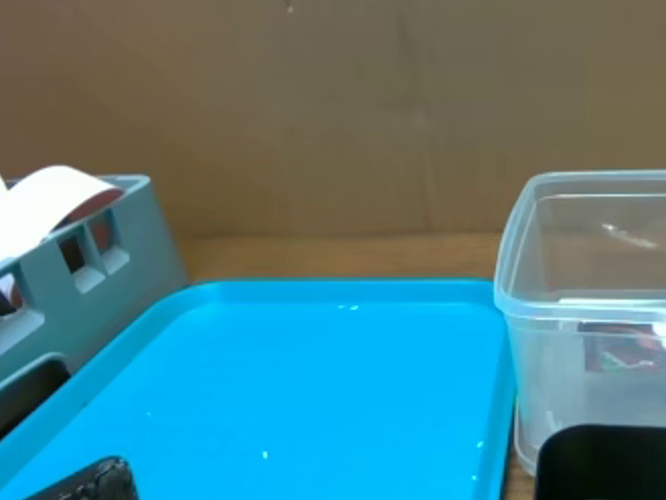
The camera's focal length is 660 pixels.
[INFO] the spot at 245,25 camera depth: 61.7 centimeters
[INFO] depth of the spot at 102,363: 50.1 centimeters
[INFO] measured depth of the spot at 644,69: 50.8 centimeters
[INFO] depth to the spot at 519,35: 53.2 centimeters
[INFO] less depth (the spot at 324,478 vs the spot at 563,387): The spot at 563,387
[INFO] estimated 3D distance, the spot at 563,387 to the spot at 513,381: 7.0 centimeters
